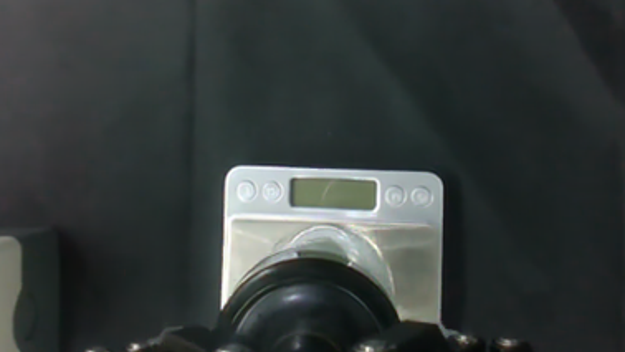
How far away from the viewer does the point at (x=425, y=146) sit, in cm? That's 36.8 cm.
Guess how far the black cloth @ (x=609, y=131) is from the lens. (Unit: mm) The camera is 360 mm from the black cloth @ (x=609, y=131).
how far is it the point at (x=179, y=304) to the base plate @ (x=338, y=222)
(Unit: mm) Somewhere around 91 mm.
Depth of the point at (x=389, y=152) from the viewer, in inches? It's 14.5 in away.
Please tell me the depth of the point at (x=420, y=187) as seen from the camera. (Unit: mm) 360 mm, roughly.
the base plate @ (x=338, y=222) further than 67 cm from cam Nope
